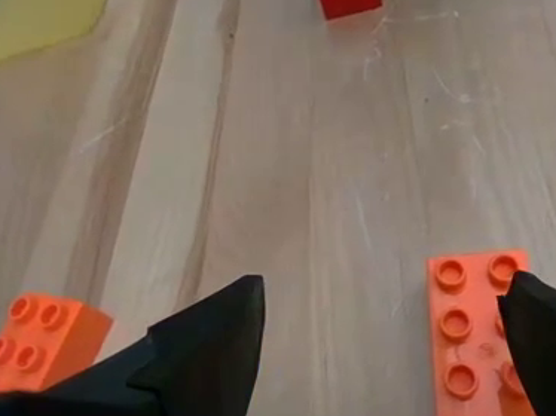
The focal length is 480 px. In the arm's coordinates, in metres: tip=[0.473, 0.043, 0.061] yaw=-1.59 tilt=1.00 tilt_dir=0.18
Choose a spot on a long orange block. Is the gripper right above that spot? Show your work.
Long orange block: pixel (474, 370)
Where the gripper would land: (426, 368)
Gap right in the picture ≈ 0.015 m
Gap up in the picture ≈ -0.008 m
Picture right, in the arm's axes = (cos(yaw), sin(yaw)) = (cos(-1.59), sin(-1.59)) = (-0.019, -1.000)
Picture up, in the arm's axes = (-sin(yaw), cos(yaw)) = (1.000, -0.019)
Move = gap right × picture right + gap up × picture up = 0.015 × (-0.019, -1.000) + (-0.008) × (1.000, -0.019) = (-0.008, -0.015) m
Target = tip + move = (0.473, 0.043) + (-0.008, -0.015) = (0.465, 0.028) m
Length of the move = √((-0.008)² + (-0.015)²) = 0.017 m
Lined up (within 0.02 m)? 0.017 < 0.02, so yes
